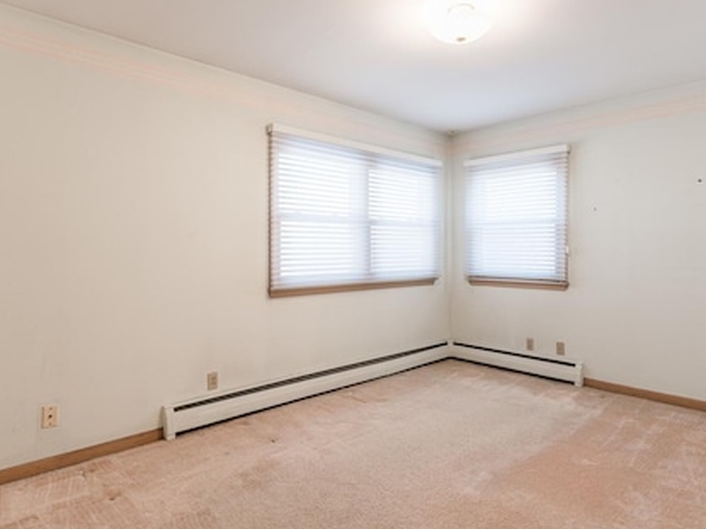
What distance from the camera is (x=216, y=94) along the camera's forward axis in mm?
3375

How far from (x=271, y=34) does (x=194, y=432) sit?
2499 millimetres

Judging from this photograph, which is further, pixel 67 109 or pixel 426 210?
pixel 426 210

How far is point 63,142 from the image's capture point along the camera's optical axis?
2757mm

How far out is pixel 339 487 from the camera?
2459 millimetres

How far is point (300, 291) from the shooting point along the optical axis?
3895 mm

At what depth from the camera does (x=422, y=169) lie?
4898 millimetres

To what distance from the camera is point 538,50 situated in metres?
2.94

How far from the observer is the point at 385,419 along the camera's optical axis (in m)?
3.41

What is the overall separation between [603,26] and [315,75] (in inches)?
73.1

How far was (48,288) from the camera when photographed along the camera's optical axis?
8.93ft

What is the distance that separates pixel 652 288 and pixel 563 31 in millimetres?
2151

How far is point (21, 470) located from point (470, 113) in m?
4.06

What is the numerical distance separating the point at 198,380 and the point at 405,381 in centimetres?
183

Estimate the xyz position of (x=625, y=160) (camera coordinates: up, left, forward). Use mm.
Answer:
(841, -2210, 3826)

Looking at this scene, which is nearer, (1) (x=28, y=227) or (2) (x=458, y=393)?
(1) (x=28, y=227)

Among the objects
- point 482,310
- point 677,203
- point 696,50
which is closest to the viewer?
point 696,50

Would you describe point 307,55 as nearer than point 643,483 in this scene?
No

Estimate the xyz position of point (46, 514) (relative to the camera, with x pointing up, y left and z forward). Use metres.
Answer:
(-1.12, 1.37, 2.28)

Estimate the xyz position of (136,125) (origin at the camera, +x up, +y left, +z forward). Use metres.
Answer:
(0.84, 1.30, 3.02)

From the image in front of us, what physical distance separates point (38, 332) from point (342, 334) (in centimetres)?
222

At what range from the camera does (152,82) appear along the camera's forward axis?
3076mm

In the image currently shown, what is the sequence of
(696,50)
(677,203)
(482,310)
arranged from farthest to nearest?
(482,310) → (677,203) → (696,50)
